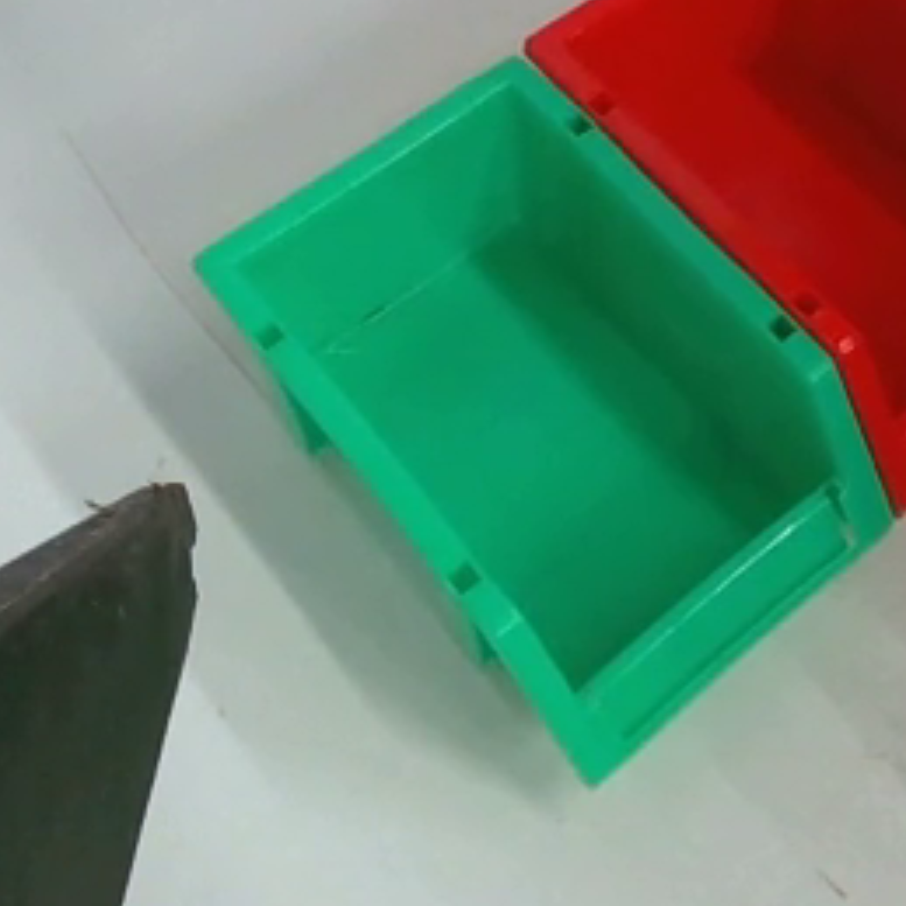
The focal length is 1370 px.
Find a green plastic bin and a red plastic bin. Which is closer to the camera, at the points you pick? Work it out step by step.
Green plastic bin: at (599, 428), depth ~ 45.7 cm
Red plastic bin: at (886, 162), depth ~ 50.6 cm
Compare the depths: 45.7 < 50.6
Answer: green plastic bin
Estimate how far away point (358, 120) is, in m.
0.513
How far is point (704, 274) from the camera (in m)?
0.393
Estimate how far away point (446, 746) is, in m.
0.411
